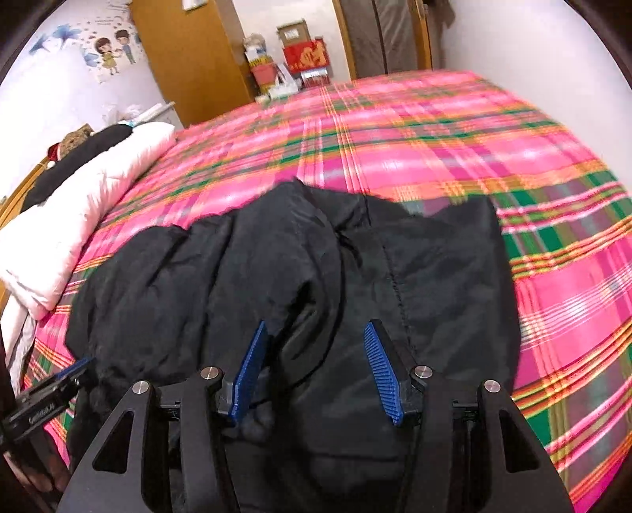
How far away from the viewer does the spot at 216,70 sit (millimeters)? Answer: Roughly 1460mm from the viewpoint.
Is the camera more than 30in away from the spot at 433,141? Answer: No.
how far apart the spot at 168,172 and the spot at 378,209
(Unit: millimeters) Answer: Best guess: 716mm.
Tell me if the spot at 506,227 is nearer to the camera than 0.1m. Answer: No.
